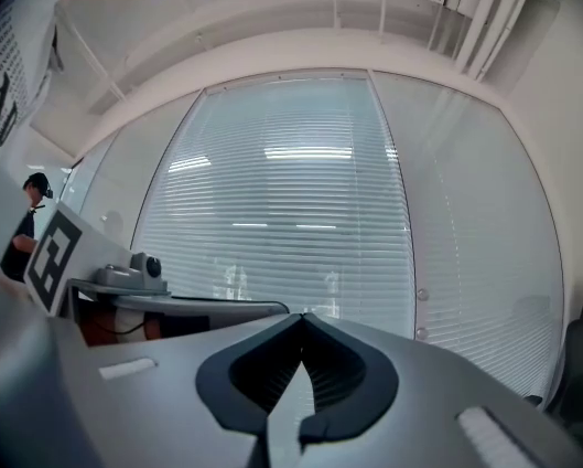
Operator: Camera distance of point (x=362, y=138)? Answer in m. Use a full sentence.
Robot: The camera is separated from point (x=362, y=138) by 0.588 m.
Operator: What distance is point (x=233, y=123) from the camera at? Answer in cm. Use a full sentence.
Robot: From where the picture was taken, point (x=233, y=123) is about 73.7 cm away.
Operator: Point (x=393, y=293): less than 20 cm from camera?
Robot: no
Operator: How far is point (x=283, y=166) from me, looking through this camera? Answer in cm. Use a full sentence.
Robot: Point (x=283, y=166) has a depth from the camera of 60.2 cm.
